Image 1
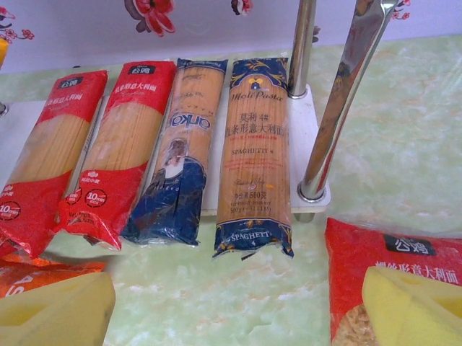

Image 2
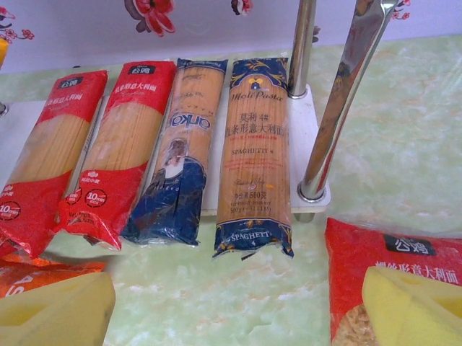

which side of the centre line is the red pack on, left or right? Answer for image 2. left
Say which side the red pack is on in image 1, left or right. left
